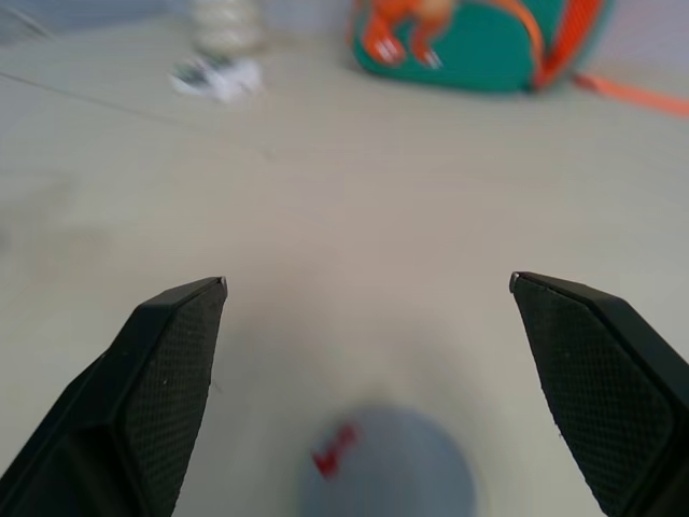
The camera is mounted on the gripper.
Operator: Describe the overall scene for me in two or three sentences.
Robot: A gripper with two dark textured fingers is held open over a pale, mostly bare surface. A few things sit on the surface, some close to the gripper and others towards the back. The picture is quite blurry apart from the fingers.
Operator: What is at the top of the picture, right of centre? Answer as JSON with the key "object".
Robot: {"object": "a green bag-like item with orange trim and an orange figure on it"}
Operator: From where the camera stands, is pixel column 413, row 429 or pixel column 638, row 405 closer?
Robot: Pretty sure it's pixel column 638, row 405.
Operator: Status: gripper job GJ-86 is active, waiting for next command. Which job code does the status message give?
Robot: GJ-86
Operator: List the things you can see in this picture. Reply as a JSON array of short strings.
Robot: ["two black gripper fingers", "round grey object", "small red object", "green and orange bag-like object", "orange strap", "whitish ridged object", "small white crumpled-looking item", "pale surface"]
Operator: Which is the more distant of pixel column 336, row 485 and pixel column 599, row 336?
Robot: Pixel column 336, row 485 is more distant.
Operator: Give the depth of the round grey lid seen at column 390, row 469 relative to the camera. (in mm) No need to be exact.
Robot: Its depth is about 145 mm.
